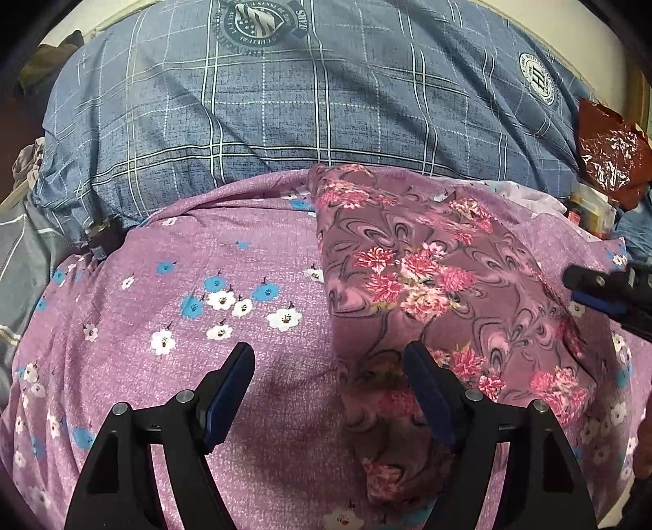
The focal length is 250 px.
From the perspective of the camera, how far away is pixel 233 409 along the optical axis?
82 mm

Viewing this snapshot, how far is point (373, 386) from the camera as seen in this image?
0.434ft

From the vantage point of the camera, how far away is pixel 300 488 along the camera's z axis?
10.4 centimetres

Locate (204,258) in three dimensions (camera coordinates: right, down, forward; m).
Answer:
(-0.134, -0.019, 0.253)

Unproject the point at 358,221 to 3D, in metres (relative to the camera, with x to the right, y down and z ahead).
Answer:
(0.028, -0.048, 0.220)

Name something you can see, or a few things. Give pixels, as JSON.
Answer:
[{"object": "red shiny bag", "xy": [611, 150]}]

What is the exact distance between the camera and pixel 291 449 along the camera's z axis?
0.402 ft

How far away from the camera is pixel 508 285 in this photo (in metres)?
0.17

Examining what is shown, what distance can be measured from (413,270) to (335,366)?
0.298 ft

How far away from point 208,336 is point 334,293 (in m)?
0.11

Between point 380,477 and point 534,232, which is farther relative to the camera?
point 534,232

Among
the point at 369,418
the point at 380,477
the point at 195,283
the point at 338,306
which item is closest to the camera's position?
the point at 380,477

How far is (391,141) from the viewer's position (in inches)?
12.77

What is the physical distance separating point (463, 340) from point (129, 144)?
1.608ft

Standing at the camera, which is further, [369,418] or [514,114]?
[514,114]

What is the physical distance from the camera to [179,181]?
1.024ft

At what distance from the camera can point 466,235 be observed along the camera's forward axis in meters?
0.21

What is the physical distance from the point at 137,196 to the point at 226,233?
202 mm
